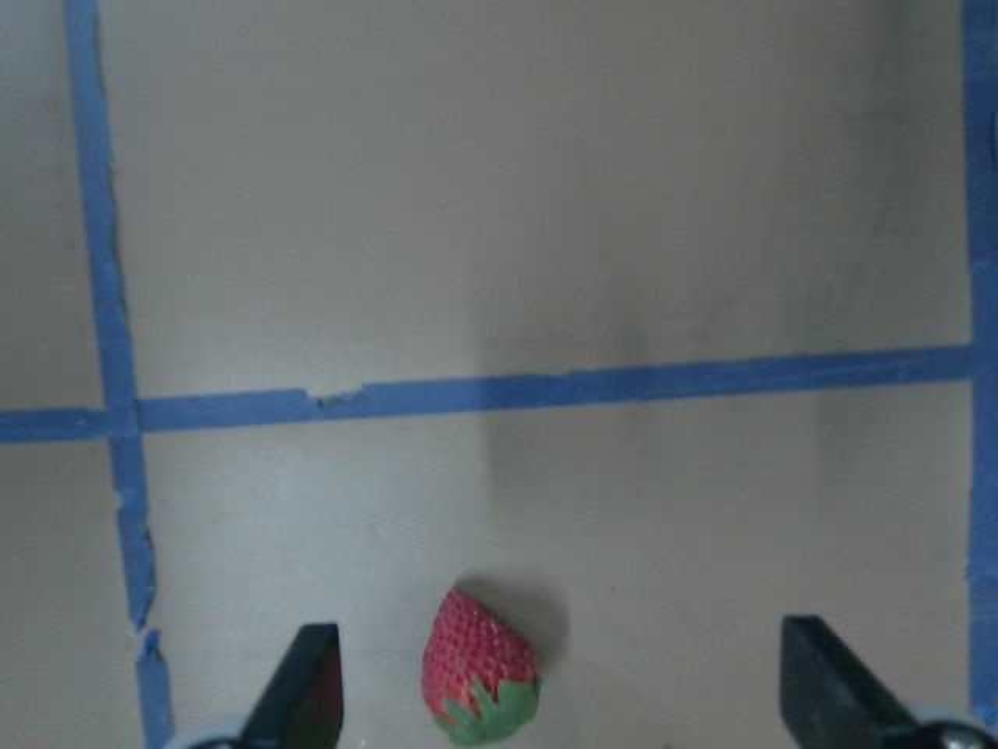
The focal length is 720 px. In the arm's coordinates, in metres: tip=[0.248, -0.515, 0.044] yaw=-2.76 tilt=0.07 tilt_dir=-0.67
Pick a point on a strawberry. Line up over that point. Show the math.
Strawberry: at (479, 667)
Going straight down, the gripper lands at: (551, 568)
Gap right in the image ≈ -0.020 m
Gap up in the image ≈ -0.019 m
Image right, in the arm's axes = (cos(yaw), sin(yaw)) = (cos(-2.76), sin(-2.76)) = (-0.928, -0.372)
Image up, in the arm's axes = (-sin(yaw), cos(yaw)) = (0.372, -0.928)
Move = gap right × image right + gap up × image up = -0.020 × (-0.928, -0.372) + (-0.019) × (0.372, -0.928) = (0.011, 0.025) m
Target = tip + move = (0.248, -0.515) + (0.011, 0.025) = (0.259, -0.490) m
Distance to move = √(0.011² + 0.025²) = 0.027 m
Already lined up (within 0.02 m)? 0.027 ≥ 0.02, so no
